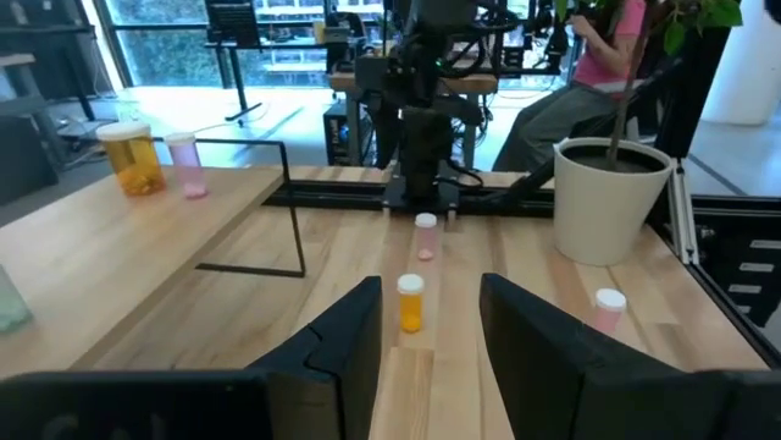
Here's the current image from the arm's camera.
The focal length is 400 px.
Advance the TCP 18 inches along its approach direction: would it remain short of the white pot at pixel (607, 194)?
no
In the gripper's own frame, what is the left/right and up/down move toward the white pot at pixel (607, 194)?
Move the gripper 9.5 inches to the right and 2.8 inches down.
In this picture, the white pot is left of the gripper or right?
Confirmed: right.
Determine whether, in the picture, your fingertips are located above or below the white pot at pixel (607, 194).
The fingertips appear below the white pot at pixel (607, 194) in the picture.
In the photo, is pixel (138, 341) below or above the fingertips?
In the photo, pixel (138, 341) is below the fingertips.
